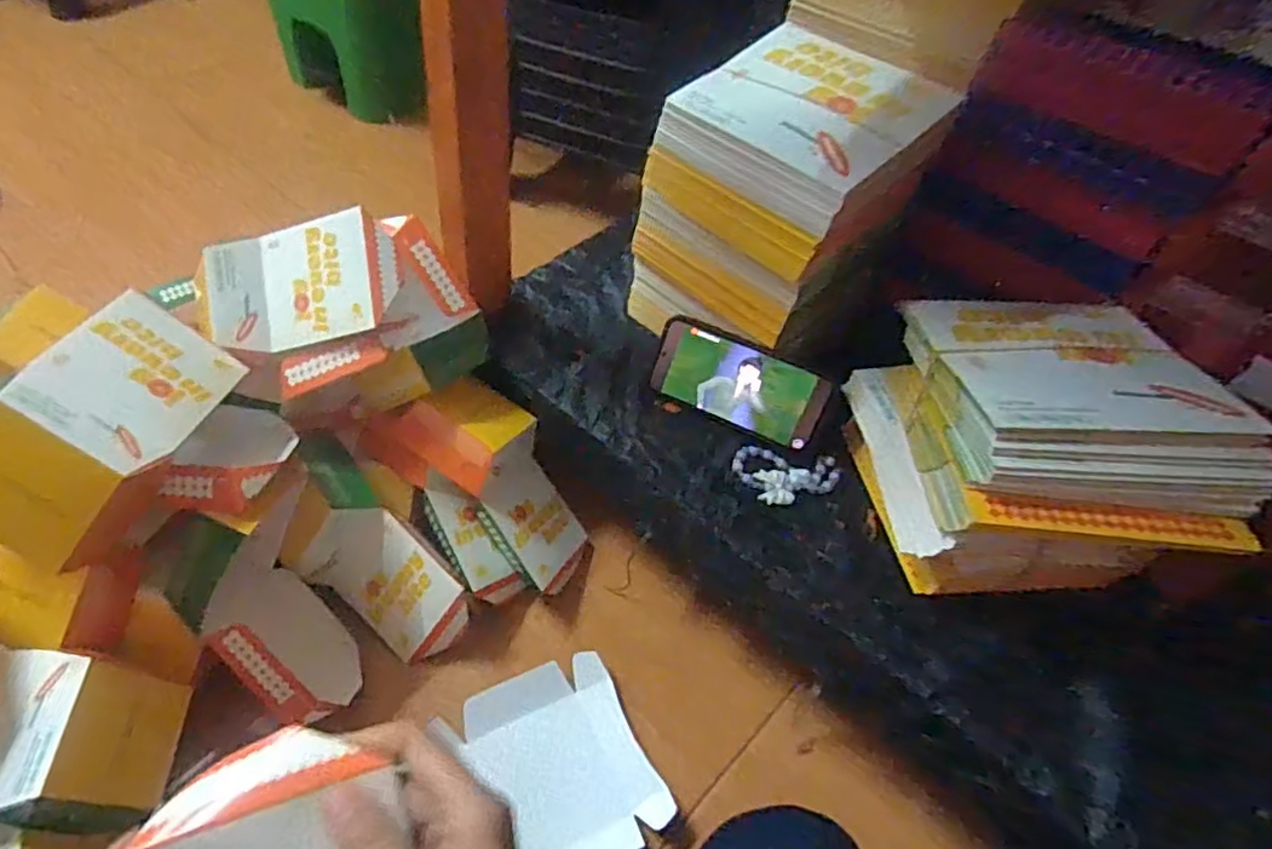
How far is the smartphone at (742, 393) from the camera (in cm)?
64.7
